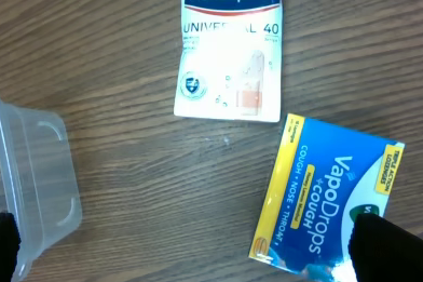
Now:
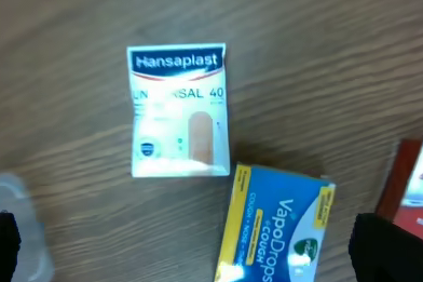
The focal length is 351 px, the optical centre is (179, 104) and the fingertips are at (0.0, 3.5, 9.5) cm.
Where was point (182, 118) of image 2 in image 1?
[231, 54]
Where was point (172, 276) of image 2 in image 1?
[206, 240]
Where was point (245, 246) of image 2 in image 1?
[291, 207]
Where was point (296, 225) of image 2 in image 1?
[353, 187]
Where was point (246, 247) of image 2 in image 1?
[292, 208]
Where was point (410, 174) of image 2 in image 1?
out of view
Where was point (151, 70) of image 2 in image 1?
[204, 4]
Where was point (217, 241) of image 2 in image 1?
[259, 203]
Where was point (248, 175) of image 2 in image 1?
[301, 126]
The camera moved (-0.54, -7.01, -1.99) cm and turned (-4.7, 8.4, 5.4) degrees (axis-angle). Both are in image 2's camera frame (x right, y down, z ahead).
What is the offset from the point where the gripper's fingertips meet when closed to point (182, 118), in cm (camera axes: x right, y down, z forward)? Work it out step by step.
Match in image 1: (231, 54)
Lens distortion: small
With the camera's turn undone = (231, 54) rotated by (4.7, -8.4, -5.4) degrees = (173, 23)
Shift in y = 23 - 118 = -95 px
Pixels from centre = 23 - 104 = -81 px
Depth = (focal length * move down - pixels from centre * move ahead) / shift = (351 * (-7.01) - (-81) * (-1.99)) / (-95) = (-2460.51 - 161.19) / (-95) = -2621.7 / (-95) = 27.6 cm
Right of the camera = (x - centre x) * depth / focal length = (182 - 179) * 27.6 / 351 = 0.2 cm
Down from the camera = (y - centre y) * depth / focal length = (118 - 104) * 27.6 / 351 = 1.1 cm
Offset = (right, down, depth) - fingertips = (0.2, 1.1, 27.6) - (0.0, 3.5, 9.5) = (0.2, -2.4, 18.1) cm
Would the fingertips close on that exact spot? no
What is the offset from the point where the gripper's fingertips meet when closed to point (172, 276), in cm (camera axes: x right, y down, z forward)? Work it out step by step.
Match in image 1: (206, 240)
Lens distortion: small
With the camera's turn undone = (206, 240) rotated by (4.7, -8.4, -5.4) degrees = (165, 207)
Shift in y = 207 - 276 = -69 px
Pixels from centre = 207 - 104 = 103 px
Depth = (focal length * move down - pixels from centre * move ahead) / shift = (351 * (-7.01) - 103 * (-1.99)) / (-69) = (-2460.51 - (-204.97)) / (-69) = -2255.54 / (-69) = 32.7 cm
Right of the camera = (x - centre x) * depth / focal length = (172 - 179) * 32.7 / 351 = -0.7 cm
Down from the camera = (y - centre y) * depth / focal length = (276 - 104) * 32.7 / 351 = 16.0 cm
Offset = (right, down, depth) - fingertips = (-0.7, 16.0, 32.7) - (0.0, 3.5, 9.5) = (-0.7, 12.5, 23.2) cm
Would the fingertips close on that exact spot? no
